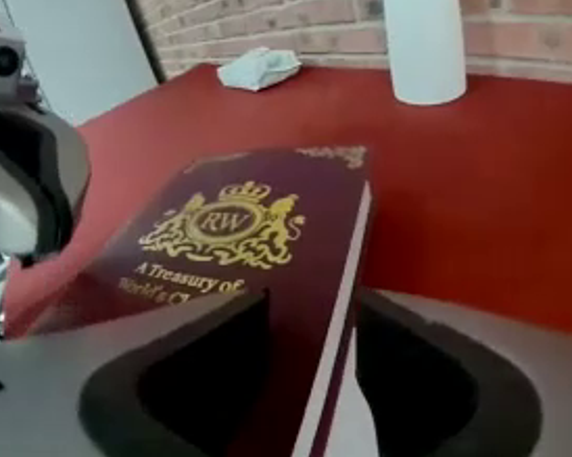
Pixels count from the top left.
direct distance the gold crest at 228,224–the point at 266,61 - 18.8 inches
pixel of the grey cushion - can't see any grey cushion
